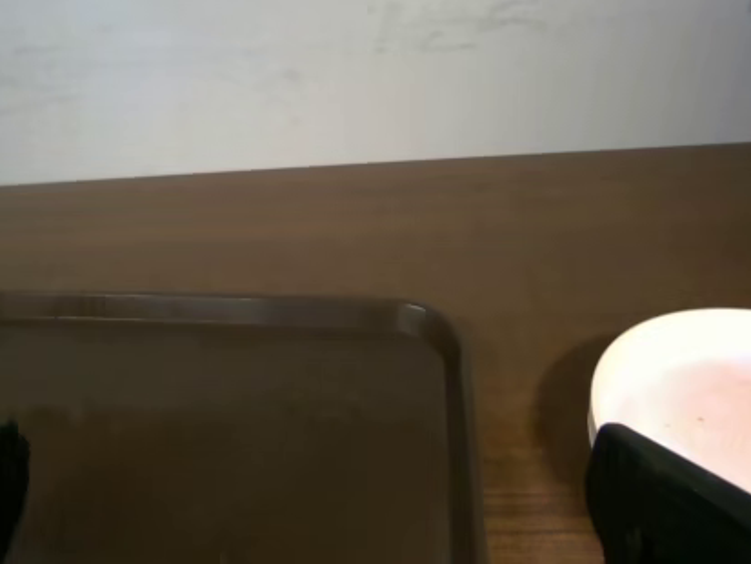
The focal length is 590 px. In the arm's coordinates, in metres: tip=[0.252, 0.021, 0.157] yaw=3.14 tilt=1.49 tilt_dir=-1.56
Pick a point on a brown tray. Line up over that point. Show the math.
Brown tray: pixel (246, 424)
Spot straight below the gripper: below the image
Error right in the image ≈ -0.050 m
Error up in the image ≈ 0.166 m
Image right, in the arm's axes = (cos(yaw), sin(yaw)) = (cos(3.14), sin(3.14)) = (-1.000, 0.002)
Image up, in the arm's axes = (-sin(yaw), cos(yaw)) = (-0.002, -1.000)
Move = error right * image right + error up * image up = -0.050 * (-1.000, 0.002) + 0.166 * (-0.002, -1.000) = (0.050, -0.166) m
New position = tip + move = (0.252, 0.021) + (0.050, -0.166) = (0.302, -0.145) m
Length of the move = sqrt(0.050^2 + (-0.166)^2) = 0.173 m
Lined up before moving (within 0.02 m)? 0.173 >= 0.02, so no
